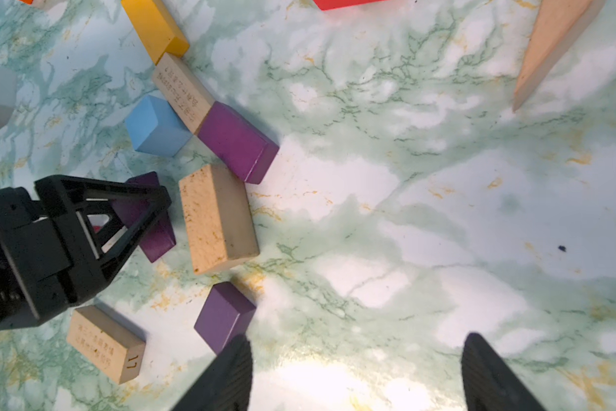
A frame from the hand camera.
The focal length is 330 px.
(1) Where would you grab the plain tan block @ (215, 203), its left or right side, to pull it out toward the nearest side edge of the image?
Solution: Left.
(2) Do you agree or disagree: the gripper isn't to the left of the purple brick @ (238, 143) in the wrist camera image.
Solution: Agree.
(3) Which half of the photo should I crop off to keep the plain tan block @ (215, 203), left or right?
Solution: Right.
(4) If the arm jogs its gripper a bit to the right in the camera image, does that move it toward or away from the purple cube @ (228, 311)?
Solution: Away from.
